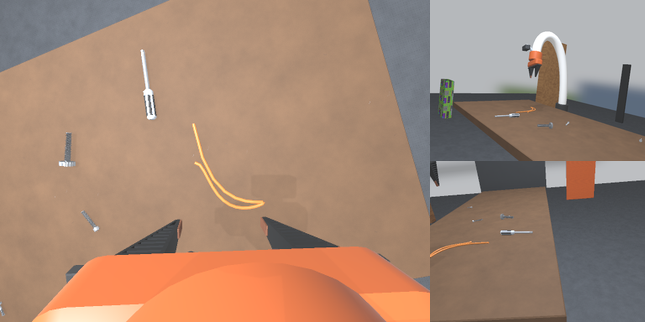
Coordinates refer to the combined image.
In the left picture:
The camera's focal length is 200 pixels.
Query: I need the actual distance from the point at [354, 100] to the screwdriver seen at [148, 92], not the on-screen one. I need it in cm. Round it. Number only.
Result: 32
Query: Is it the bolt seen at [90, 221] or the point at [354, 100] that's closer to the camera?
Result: point at [354, 100]
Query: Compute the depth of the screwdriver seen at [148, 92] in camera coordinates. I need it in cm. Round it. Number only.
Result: 32
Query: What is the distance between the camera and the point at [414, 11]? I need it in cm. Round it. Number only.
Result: 81
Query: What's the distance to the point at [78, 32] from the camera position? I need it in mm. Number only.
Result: 1014
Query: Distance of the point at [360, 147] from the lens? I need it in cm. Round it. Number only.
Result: 29
